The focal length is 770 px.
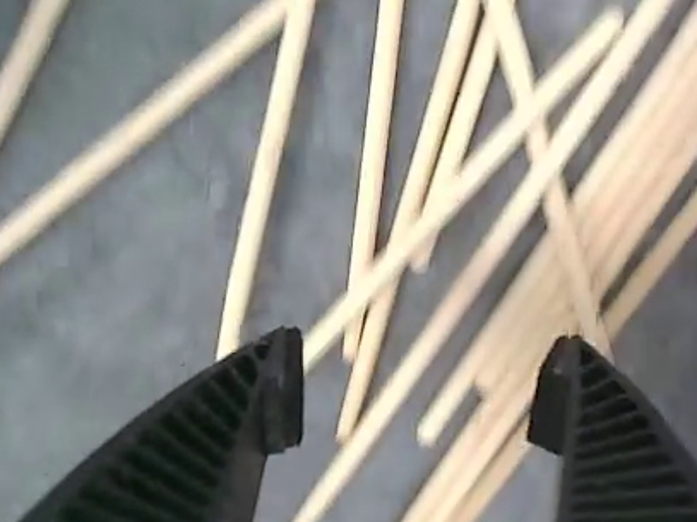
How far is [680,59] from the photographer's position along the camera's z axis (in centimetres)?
19.3

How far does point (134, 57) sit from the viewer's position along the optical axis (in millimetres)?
185

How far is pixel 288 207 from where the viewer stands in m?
0.20

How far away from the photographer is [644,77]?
0.20 meters

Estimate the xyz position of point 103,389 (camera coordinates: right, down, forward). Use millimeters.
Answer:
(-64, 34, 207)

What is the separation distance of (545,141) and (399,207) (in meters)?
0.04

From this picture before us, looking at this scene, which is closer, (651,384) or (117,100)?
(117,100)

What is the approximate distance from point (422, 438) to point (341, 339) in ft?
0.12

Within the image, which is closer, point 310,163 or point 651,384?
point 310,163

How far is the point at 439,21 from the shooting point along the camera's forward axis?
0.619 ft

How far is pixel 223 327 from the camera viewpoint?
0.20 metres

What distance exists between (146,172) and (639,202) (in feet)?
0.42

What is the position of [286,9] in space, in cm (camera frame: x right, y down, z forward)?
(-1.5, -6.1, 18.4)

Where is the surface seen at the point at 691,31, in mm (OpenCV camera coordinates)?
(86, -58, 192)

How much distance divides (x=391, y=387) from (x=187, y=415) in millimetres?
109

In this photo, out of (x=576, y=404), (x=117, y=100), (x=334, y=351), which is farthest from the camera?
(x=334, y=351)

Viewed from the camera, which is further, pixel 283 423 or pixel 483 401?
pixel 483 401

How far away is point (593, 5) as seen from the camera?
0.627ft

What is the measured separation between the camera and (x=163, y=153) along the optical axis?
0.19m

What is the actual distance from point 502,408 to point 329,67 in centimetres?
10.4

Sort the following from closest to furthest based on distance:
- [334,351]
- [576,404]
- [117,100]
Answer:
1. [576,404]
2. [117,100]
3. [334,351]

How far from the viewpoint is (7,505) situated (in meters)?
0.21

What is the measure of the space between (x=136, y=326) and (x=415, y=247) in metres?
0.07
